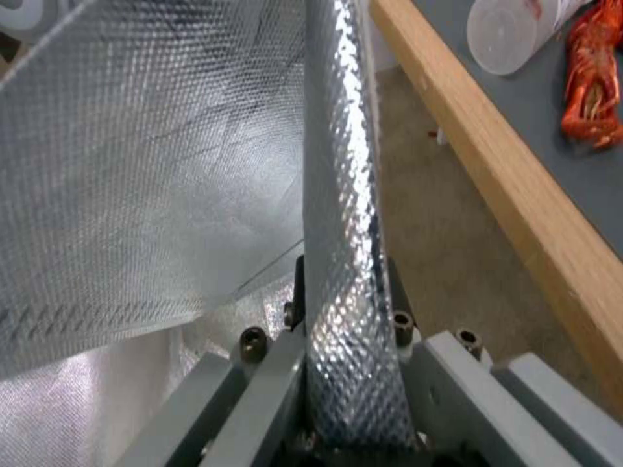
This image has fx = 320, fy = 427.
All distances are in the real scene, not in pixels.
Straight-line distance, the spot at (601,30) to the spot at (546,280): 7 in.
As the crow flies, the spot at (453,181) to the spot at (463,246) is 9 in.
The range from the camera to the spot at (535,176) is 8 in.
